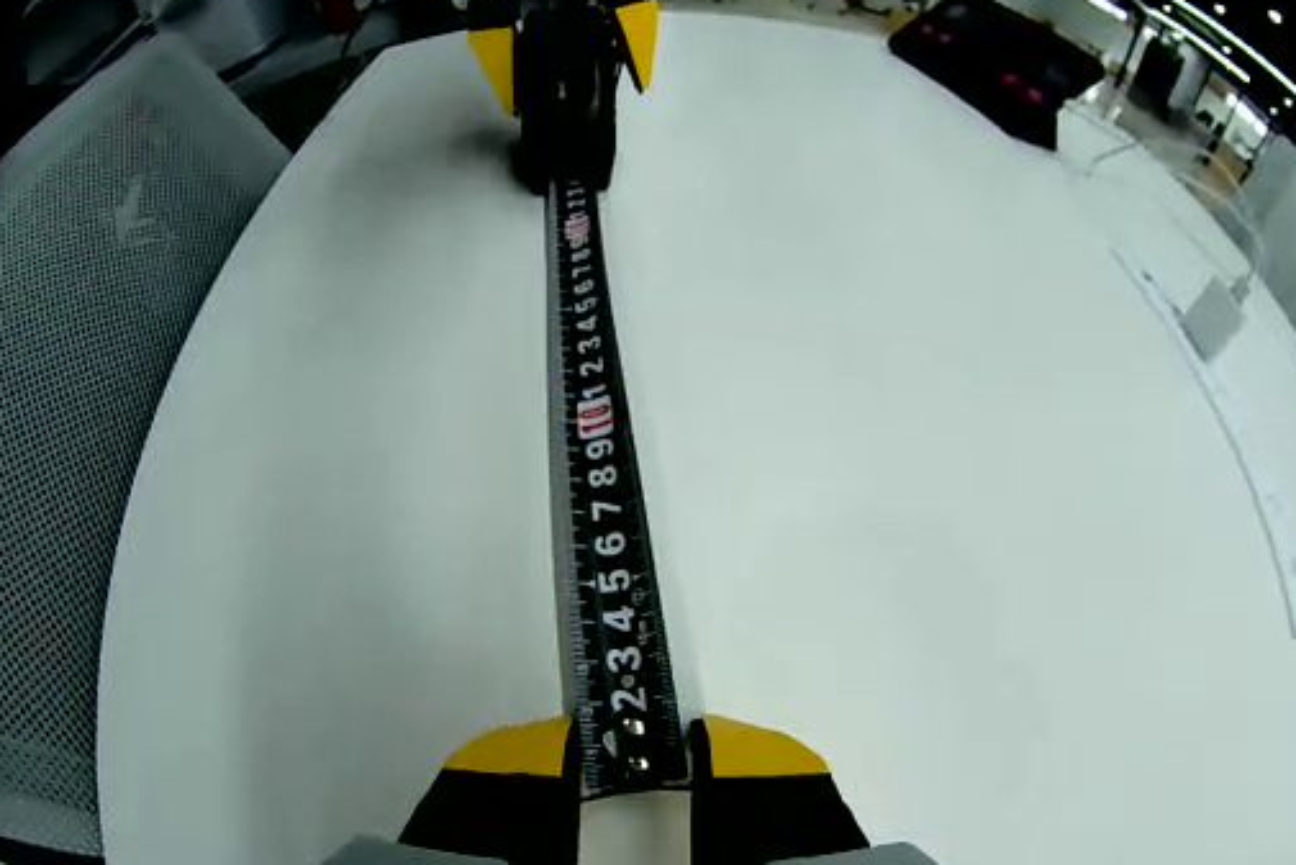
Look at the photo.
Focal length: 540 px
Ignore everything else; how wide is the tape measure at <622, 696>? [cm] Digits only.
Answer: 2.4
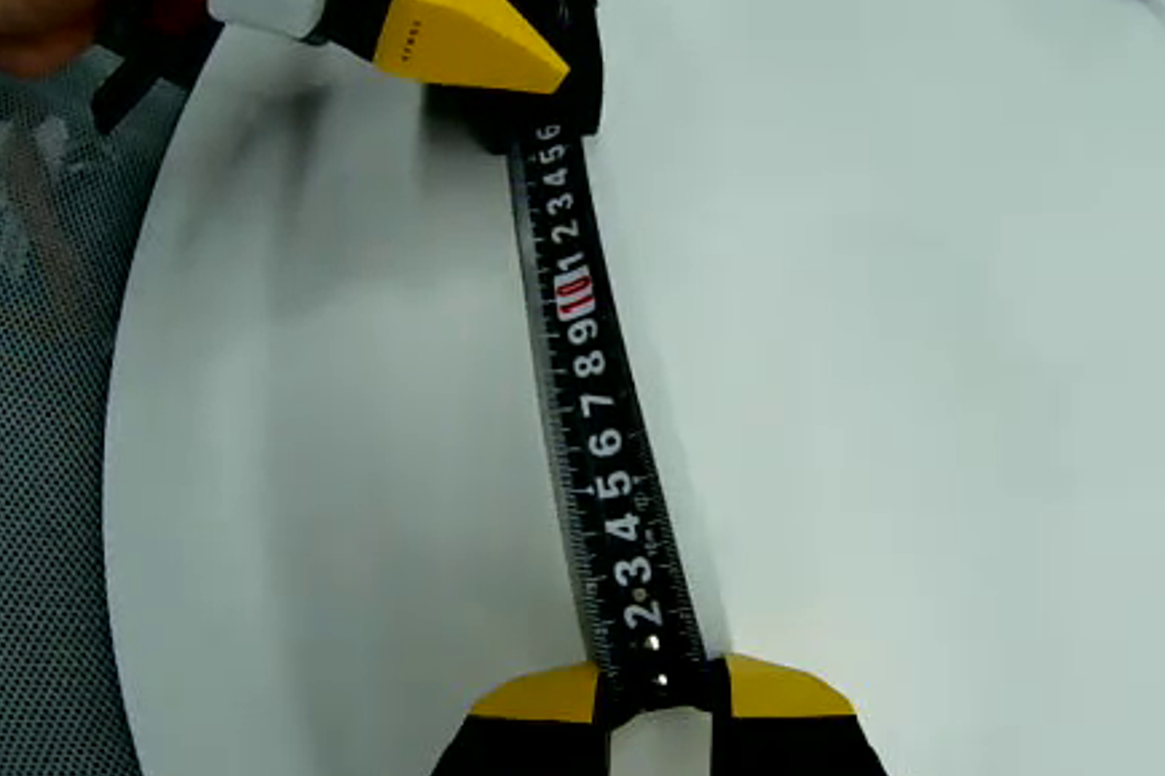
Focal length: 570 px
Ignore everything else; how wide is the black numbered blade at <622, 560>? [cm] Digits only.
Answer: 2.1
